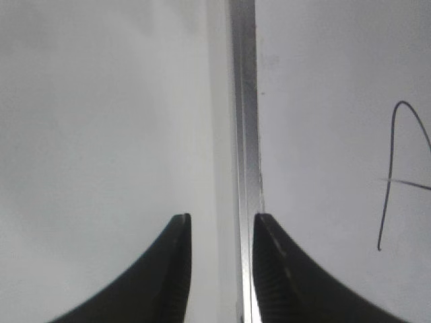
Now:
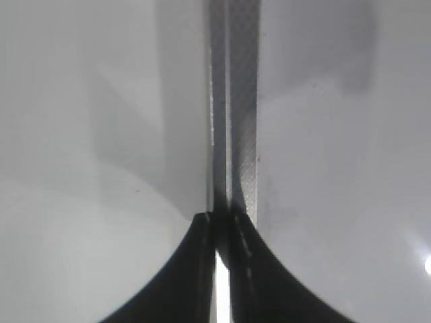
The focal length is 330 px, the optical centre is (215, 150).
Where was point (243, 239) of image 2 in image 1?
on the gripper
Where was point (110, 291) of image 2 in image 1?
[172, 132]
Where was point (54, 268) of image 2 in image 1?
[142, 116]
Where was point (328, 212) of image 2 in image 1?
[296, 77]
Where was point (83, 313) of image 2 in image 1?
[157, 146]
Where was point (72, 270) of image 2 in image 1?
[152, 118]
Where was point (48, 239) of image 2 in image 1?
[140, 97]
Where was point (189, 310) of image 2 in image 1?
on the gripper
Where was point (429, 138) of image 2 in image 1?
[354, 34]
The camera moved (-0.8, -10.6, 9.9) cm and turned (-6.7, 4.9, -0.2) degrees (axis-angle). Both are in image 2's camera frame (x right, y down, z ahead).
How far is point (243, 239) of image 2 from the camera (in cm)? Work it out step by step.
In image 1: it moves with the camera, so can't triangulate
Depth ≈ 9.5 cm
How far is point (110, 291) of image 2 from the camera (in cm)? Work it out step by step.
In image 1: (172, 132)
Lens distortion: small
Corrected for the turn = (172, 132) rotated by (6.7, -4.9, 0.2) degrees = (142, 92)
Parallax in y = 92 - 291 = -199 px
Pixels from centre = 92 - 150 = -58 px
Depth = (focal length * move down - pixels from centre * move ahead) / parallax = (330 * (-10.6) - (-58) * 9.9) / (-199) = (-3498 - (-574.2)) / (-199) = -2923.8 / (-199) = 14.7 cm
